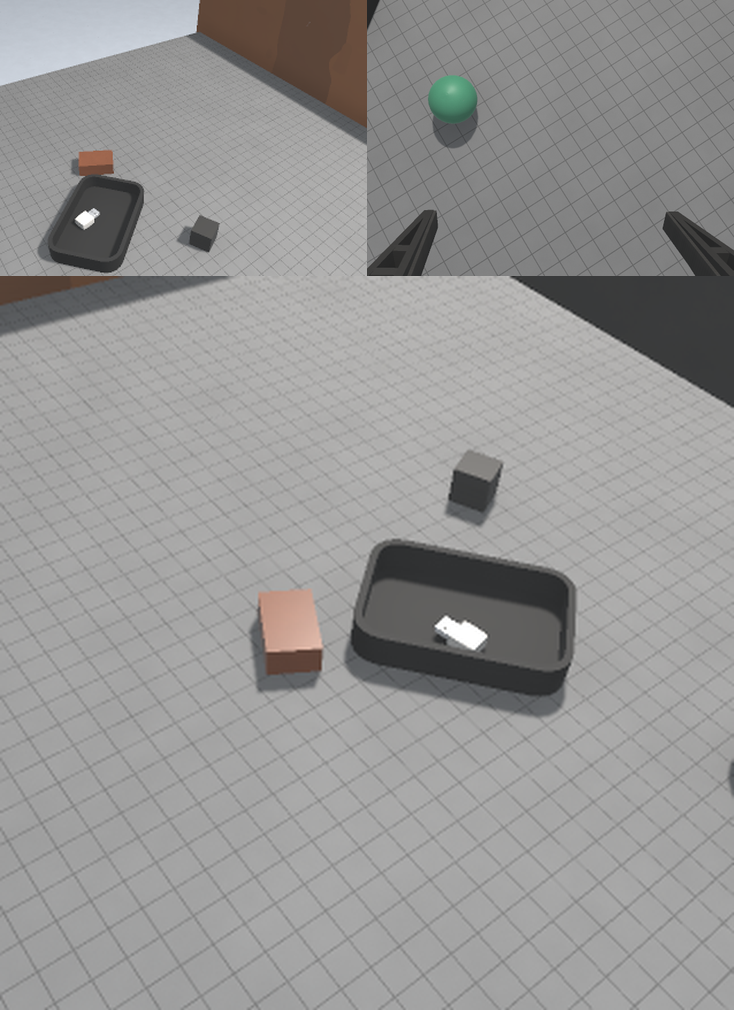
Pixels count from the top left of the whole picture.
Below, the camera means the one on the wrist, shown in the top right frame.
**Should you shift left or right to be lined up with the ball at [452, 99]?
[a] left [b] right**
a

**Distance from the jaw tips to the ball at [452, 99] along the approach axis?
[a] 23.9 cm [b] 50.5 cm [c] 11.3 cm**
c

